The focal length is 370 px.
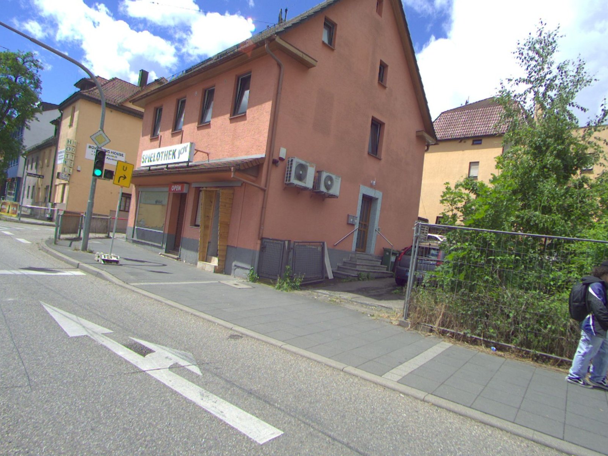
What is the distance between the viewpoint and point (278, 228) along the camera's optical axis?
11.2m

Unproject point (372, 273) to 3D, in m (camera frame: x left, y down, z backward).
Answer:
(-2.40, 1.55, -12.99)

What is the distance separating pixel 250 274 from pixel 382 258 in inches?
252

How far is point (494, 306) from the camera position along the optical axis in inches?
249

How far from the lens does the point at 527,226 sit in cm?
806

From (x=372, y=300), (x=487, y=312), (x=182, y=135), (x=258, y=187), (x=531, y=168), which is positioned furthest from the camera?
(x=182, y=135)

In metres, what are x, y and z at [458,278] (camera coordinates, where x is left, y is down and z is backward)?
(-2.83, 0.89, -6.70)

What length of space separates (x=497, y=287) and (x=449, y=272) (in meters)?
0.86

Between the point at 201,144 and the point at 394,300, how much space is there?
8591 millimetres

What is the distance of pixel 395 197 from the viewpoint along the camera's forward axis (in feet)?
50.2

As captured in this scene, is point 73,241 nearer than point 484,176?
Yes

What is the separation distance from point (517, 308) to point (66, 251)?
39.4ft

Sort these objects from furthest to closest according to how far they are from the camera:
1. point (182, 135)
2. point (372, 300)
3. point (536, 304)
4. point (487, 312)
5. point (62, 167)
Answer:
1. point (62, 167)
2. point (182, 135)
3. point (372, 300)
4. point (487, 312)
5. point (536, 304)

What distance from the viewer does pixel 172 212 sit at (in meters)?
14.7

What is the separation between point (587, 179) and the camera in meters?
7.23

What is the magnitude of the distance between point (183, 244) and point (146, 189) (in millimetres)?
4484

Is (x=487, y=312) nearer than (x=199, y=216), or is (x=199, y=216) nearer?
(x=487, y=312)

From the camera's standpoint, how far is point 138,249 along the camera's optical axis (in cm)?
1595

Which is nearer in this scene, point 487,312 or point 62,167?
point 487,312

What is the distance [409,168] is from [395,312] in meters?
9.39

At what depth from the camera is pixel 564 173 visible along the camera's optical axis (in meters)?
7.59

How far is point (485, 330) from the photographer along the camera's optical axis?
20.8 ft

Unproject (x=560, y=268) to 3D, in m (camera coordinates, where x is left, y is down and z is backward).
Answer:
(-5.44, 0.83, -7.71)
